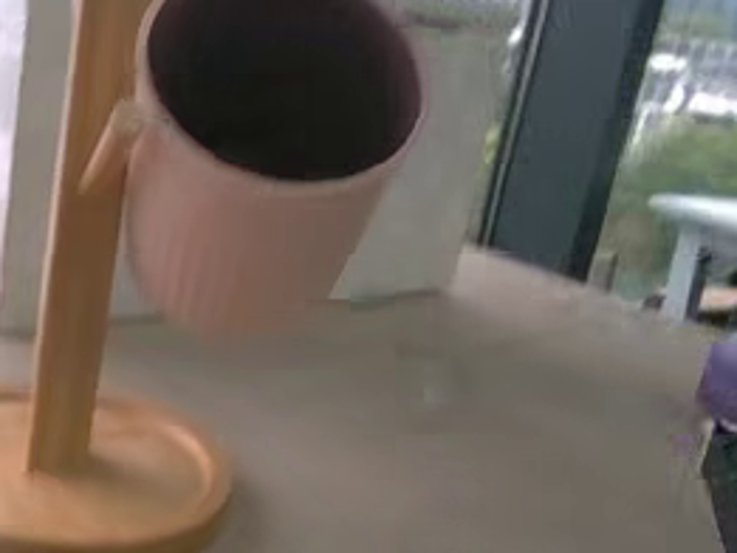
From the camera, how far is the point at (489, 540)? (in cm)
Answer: 40.3 cm
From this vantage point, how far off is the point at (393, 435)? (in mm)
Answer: 485 mm
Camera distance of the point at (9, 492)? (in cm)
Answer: 33.9 cm
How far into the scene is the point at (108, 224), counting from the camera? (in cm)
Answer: 35.4 cm
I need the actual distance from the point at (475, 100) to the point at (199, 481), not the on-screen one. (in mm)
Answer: 408 mm
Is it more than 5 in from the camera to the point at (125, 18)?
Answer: Yes
